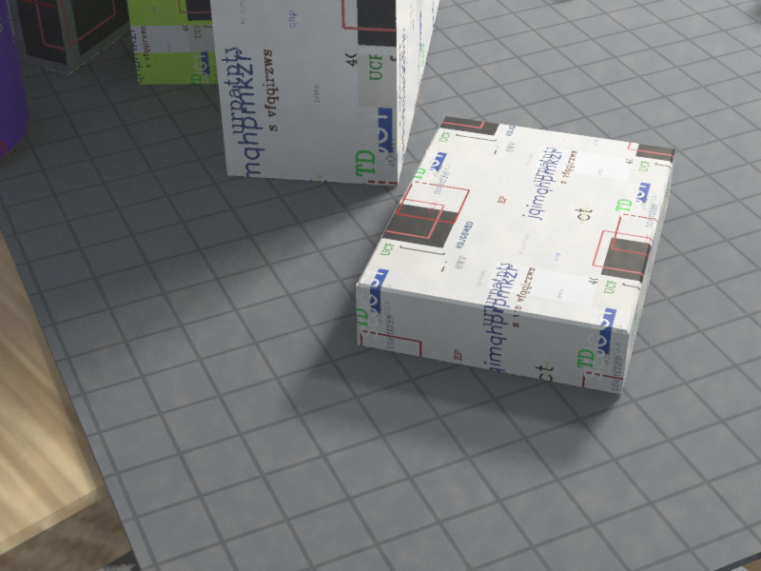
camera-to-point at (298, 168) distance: 44 centimetres
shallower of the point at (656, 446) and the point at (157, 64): The point at (656, 446)
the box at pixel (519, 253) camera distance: 38 centimetres
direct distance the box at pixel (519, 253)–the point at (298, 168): 10 centimetres
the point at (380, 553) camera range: 32 centimetres
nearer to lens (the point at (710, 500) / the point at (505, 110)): The point at (710, 500)
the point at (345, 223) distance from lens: 43 centimetres
